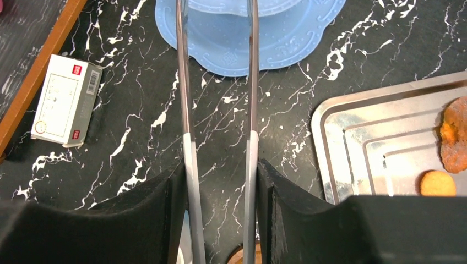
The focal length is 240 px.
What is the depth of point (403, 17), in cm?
31.5
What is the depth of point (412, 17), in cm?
31.4
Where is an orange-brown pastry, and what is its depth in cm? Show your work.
Location: (452, 131)
Edge pixels: (453, 101), (453, 172)
Apparent size = 172 − 101 = 71 px
Physical size ≈ 9.1 cm
Distance = focal length × physical size / apparent size = 240 × 9.1 / 71 = 30.8 cm
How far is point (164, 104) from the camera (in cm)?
33.7
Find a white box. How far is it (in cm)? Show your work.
Location: (70, 87)
Edge pixels: (56, 142), (77, 60)
Apparent size = √((77 − 56)² + (142 − 60)²) = 85 px
Physical size ≈ 11.1 cm
Distance = focal length × physical size / apparent size = 240 × 11.1 / 85 = 31.3 cm
